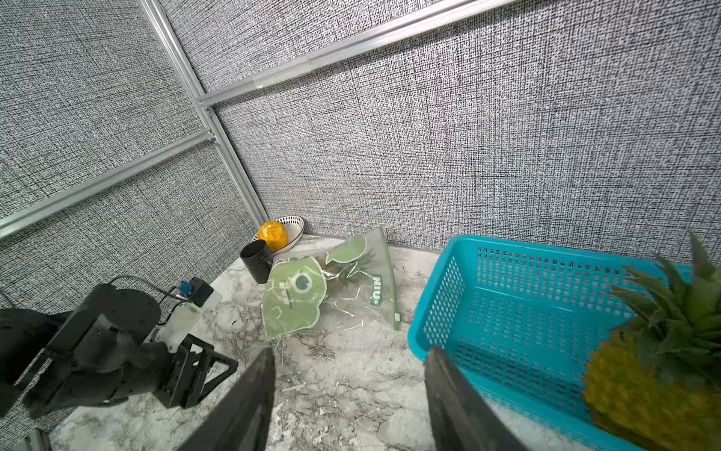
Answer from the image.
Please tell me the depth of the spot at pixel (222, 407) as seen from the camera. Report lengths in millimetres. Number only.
63
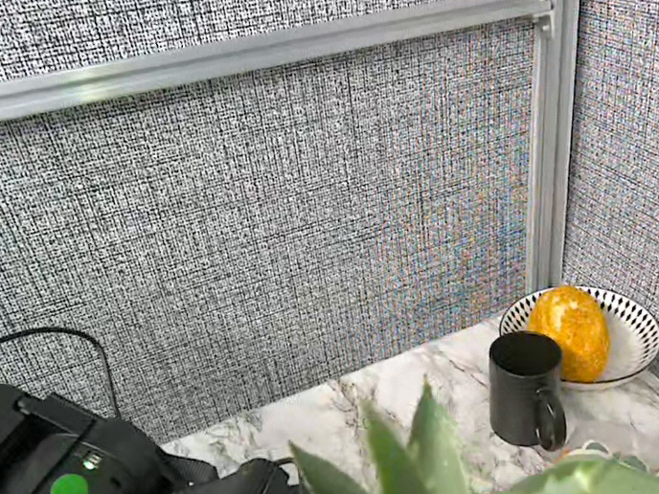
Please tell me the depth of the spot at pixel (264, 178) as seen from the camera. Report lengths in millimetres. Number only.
811
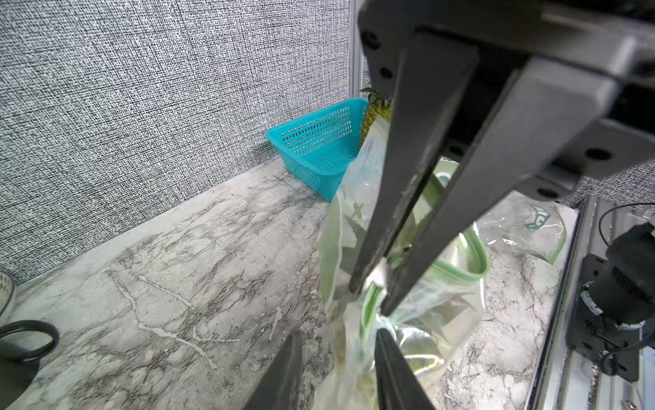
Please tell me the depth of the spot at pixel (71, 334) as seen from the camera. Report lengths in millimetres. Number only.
341
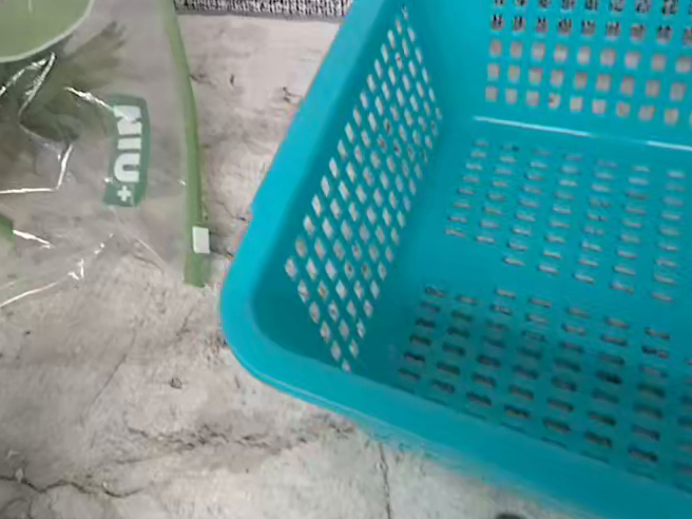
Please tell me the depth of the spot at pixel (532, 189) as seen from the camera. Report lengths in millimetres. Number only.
416
